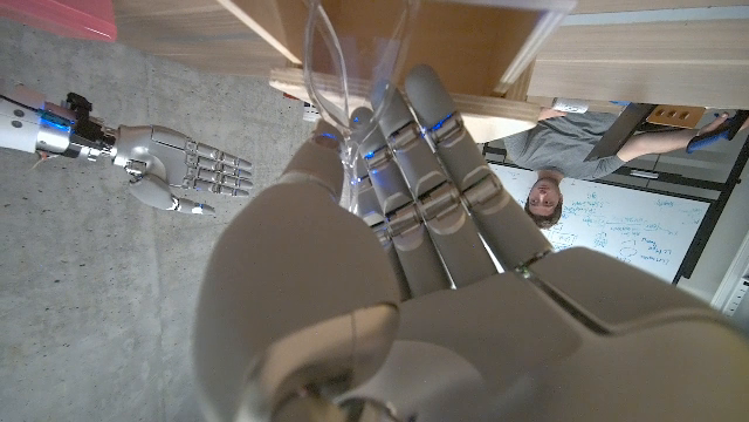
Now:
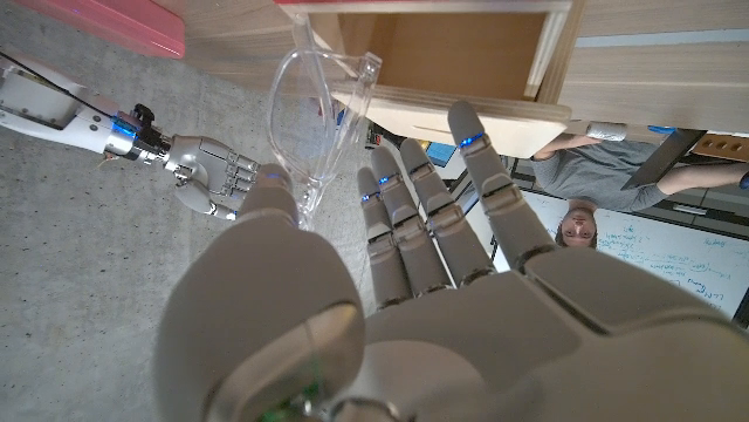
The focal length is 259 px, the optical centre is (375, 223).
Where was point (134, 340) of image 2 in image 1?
[103, 349]
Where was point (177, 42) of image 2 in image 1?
[106, 23]
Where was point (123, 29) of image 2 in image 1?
[35, 8]
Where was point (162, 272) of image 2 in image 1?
[126, 276]
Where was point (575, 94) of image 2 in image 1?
[537, 72]
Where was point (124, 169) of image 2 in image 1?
[67, 168]
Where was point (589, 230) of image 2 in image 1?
[552, 198]
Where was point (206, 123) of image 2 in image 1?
[158, 111]
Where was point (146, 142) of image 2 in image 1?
[85, 137]
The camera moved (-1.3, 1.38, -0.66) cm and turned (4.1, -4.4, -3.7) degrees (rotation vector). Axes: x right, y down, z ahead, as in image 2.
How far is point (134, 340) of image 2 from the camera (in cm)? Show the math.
Same point in image 1: (103, 349)
Lens distortion: small, but non-square pixels can throw off triangulation
Depth by eye ~ 87.0 cm
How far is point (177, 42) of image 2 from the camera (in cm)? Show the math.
Same point in image 1: (106, 23)
Lens distortion: small, but non-square pixels can throw off triangulation
Depth by eye ~ 43.6 cm
